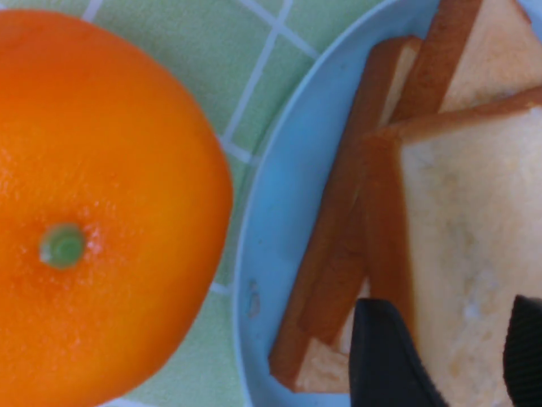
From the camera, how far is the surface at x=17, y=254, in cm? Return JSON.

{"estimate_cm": 8.1}

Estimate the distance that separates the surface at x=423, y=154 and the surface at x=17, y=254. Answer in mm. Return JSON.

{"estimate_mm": 91}

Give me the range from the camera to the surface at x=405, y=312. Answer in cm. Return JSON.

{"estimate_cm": 13.0}

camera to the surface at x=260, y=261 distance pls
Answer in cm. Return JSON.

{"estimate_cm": 16.4}

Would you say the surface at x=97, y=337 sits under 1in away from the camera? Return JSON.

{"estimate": false}

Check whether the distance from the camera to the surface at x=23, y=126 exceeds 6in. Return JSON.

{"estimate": false}

